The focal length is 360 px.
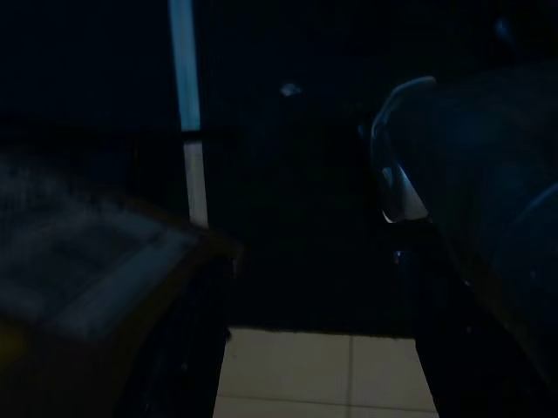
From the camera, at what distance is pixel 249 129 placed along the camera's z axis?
548 millimetres

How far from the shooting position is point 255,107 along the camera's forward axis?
539 mm

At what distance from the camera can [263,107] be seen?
0.538 m
